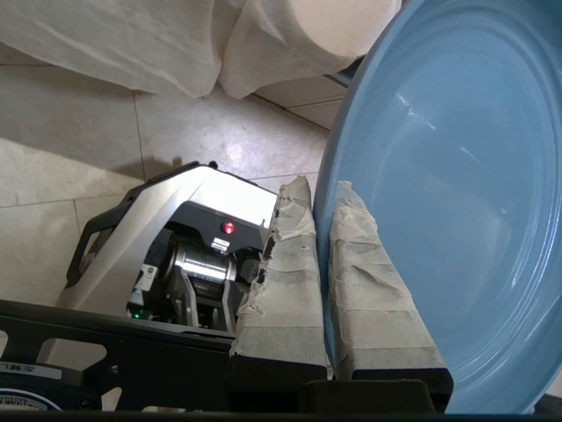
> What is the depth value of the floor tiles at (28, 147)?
Approx. 35.6 inches.
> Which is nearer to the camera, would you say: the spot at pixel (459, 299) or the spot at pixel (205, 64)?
The spot at pixel (459, 299).
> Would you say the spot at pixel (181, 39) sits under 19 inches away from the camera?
Nope.
